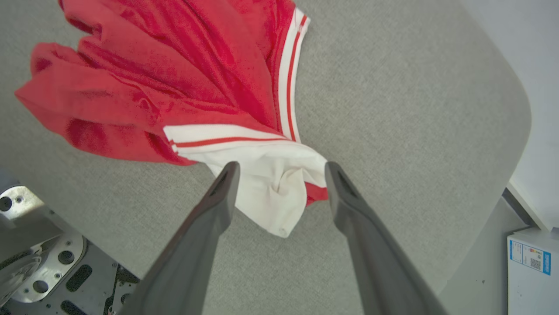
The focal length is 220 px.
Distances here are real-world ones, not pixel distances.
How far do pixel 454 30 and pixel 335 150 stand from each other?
0.230m

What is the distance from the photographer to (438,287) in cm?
25.3

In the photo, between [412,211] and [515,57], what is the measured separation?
1.423 ft

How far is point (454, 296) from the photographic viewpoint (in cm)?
69.1

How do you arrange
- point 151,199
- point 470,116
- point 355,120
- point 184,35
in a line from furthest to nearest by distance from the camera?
point 470,116 > point 355,120 > point 151,199 > point 184,35

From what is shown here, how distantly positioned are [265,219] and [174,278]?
0.408 feet

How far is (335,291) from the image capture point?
0.225m

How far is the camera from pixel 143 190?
194 millimetres

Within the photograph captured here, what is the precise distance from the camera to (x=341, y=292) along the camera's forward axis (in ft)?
0.741

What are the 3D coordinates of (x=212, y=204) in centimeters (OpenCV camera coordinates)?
(-2.6, 1.9, 8.1)

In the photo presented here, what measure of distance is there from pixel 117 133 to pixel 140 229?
9.3 centimetres

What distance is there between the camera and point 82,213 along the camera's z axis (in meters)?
0.185

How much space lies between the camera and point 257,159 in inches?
6.50

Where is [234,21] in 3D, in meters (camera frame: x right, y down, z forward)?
(-0.037, -0.109, 0.170)

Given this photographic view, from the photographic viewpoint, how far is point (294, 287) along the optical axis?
0.218 m

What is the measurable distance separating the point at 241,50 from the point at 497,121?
0.342 m

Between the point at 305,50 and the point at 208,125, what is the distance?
0.417ft

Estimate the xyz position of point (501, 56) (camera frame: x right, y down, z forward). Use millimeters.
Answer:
(317, -142, 288)

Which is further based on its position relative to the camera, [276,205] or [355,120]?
[355,120]

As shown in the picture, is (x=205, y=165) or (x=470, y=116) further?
(x=470, y=116)

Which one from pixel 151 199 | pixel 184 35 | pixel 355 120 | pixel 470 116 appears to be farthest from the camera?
pixel 470 116

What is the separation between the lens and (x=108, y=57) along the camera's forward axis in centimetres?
15.2

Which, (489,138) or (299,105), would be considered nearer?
(299,105)
